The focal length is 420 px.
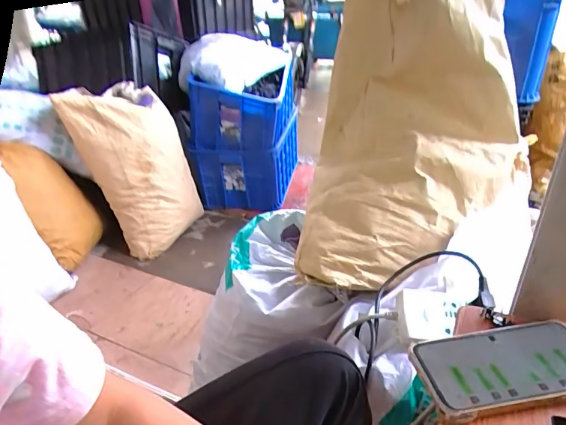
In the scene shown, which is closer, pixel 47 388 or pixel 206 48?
pixel 47 388

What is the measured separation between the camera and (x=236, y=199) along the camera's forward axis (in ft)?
6.181

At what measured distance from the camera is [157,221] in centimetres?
155.7

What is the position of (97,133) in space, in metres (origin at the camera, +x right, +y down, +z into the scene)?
(-0.644, -0.275, 1.445)

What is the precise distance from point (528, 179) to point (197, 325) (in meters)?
1.018

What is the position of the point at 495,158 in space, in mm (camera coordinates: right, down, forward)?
(347, -88, 681)

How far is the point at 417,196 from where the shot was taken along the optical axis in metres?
0.677

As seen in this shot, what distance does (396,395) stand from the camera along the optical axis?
54.6cm

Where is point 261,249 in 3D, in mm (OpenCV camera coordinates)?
(-42, 71, 808)

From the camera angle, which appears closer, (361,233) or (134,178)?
(361,233)

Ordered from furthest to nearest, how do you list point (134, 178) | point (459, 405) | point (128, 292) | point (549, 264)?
point (134, 178) > point (128, 292) > point (549, 264) > point (459, 405)

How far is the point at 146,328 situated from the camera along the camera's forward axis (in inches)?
51.50

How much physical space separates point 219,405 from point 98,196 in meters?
1.398

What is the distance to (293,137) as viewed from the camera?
6.434 ft

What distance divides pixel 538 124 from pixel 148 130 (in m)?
1.455

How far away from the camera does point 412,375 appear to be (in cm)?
54.6

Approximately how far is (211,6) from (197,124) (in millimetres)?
815

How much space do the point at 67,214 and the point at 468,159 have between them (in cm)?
137.3

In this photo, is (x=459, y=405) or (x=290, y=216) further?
(x=290, y=216)

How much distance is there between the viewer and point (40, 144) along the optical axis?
4.943 ft

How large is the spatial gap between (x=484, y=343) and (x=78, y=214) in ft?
4.862

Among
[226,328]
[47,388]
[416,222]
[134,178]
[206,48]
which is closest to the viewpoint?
[47,388]

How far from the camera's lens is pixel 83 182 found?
1.583 metres
